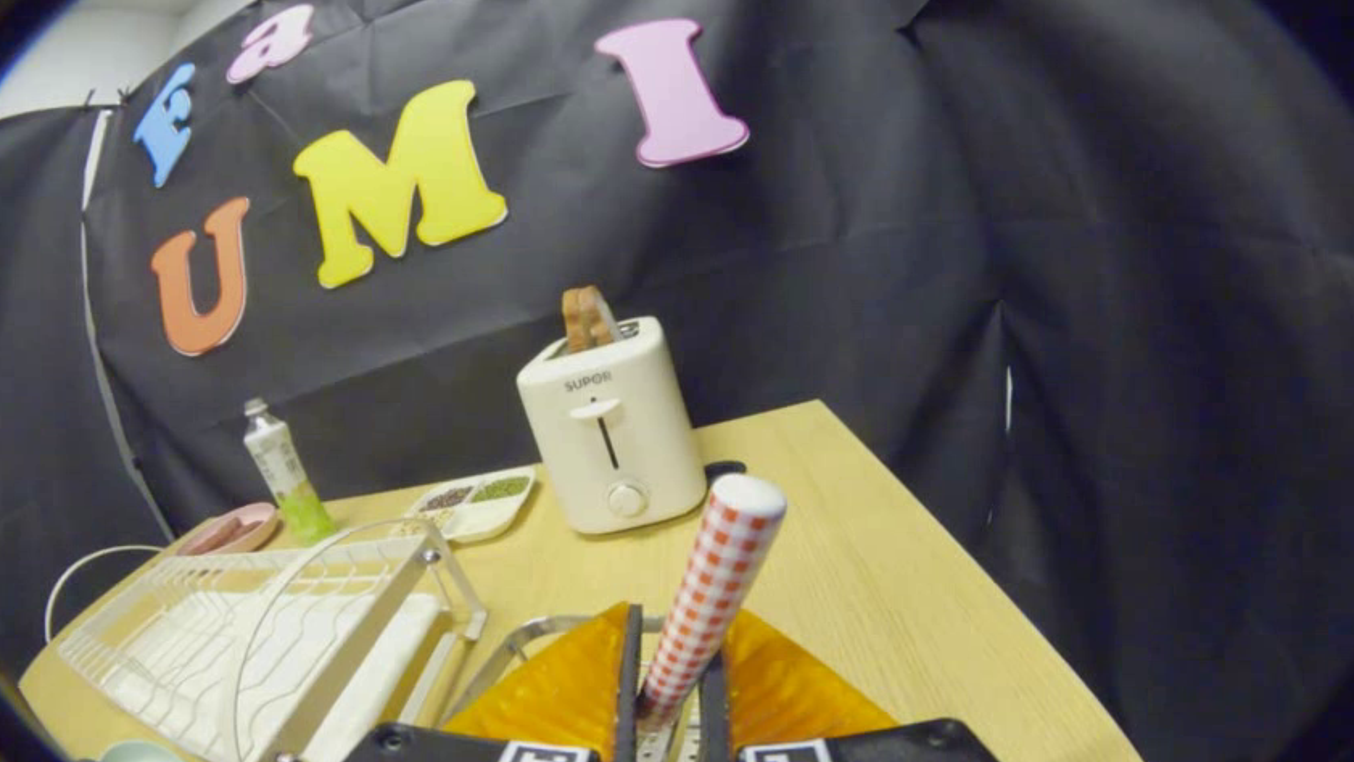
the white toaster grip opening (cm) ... 11.8
